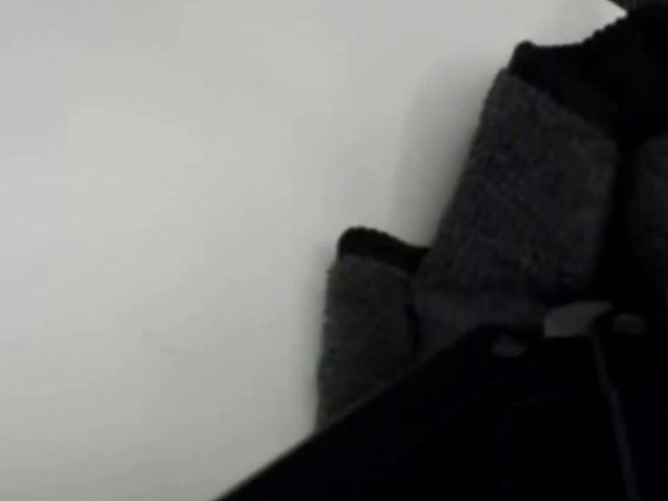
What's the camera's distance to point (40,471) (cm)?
16.8 cm
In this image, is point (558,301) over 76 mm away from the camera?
Yes
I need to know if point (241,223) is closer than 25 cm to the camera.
Yes
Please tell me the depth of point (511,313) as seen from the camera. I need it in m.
0.141 m
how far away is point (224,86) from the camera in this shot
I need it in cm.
19.2 cm
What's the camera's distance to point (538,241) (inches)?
5.6 in
